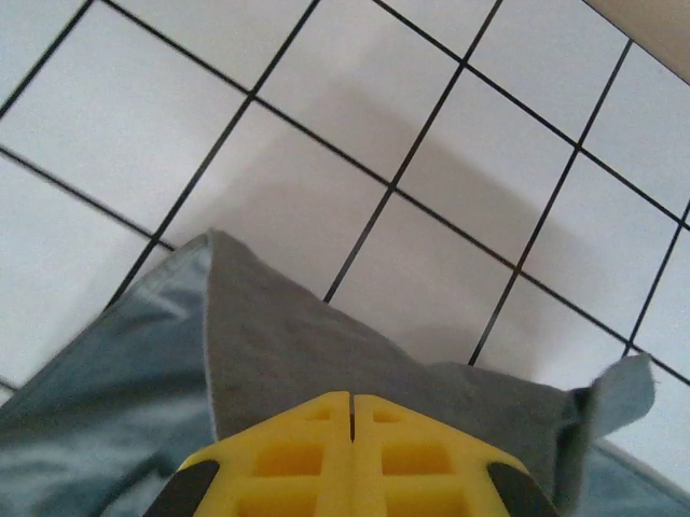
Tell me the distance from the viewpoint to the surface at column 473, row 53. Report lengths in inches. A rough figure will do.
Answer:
around 11 in
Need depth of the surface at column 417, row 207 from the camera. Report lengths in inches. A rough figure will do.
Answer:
around 10 in
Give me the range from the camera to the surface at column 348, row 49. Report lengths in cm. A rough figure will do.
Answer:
around 26 cm
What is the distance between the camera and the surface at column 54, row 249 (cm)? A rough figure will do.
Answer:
around 22 cm
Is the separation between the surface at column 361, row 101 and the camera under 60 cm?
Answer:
yes
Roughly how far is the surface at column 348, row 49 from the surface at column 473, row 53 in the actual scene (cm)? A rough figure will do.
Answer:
around 9 cm
